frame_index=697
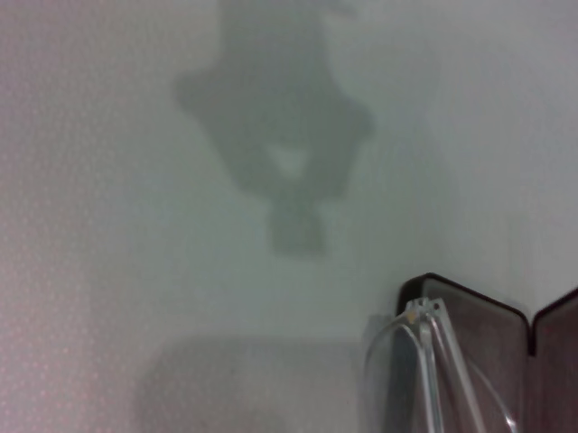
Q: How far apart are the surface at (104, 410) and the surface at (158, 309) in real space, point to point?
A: 36mm.
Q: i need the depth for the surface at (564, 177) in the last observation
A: 365mm.
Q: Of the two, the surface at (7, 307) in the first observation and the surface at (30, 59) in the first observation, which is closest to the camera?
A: The surface at (7, 307) in the first observation.
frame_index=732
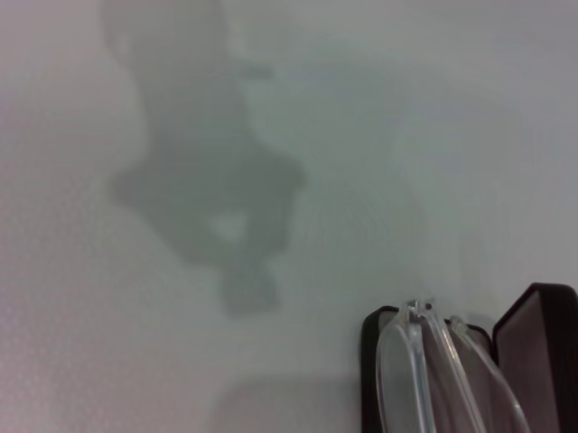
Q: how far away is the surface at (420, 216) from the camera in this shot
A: 331mm.
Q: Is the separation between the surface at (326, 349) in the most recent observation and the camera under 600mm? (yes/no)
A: Yes.
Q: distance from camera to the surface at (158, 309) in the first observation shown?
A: 191mm.
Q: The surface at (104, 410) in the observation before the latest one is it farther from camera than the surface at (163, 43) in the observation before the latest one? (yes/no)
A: No.
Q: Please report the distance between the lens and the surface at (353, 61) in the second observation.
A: 371mm.
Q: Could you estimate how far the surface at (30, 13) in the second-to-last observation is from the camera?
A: 209mm.
